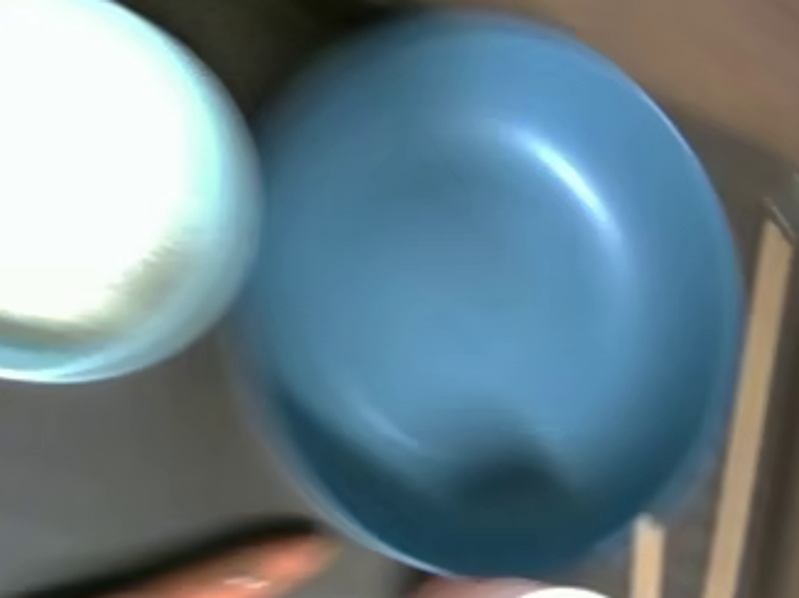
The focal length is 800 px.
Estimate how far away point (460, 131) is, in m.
0.325
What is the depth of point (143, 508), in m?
0.287
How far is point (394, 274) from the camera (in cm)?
32.1
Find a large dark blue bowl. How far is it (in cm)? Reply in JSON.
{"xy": [492, 303], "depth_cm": 33.6}
